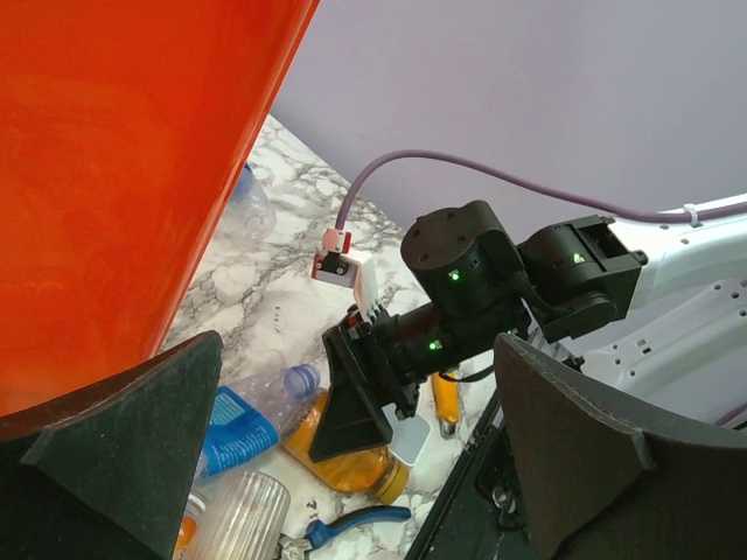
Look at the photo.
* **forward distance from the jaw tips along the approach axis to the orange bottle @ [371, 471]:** 53 millimeters.
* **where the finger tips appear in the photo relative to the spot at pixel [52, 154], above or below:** Below.
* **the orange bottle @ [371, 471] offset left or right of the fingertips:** 2 millimeters to the right.
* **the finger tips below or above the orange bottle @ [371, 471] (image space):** Above.
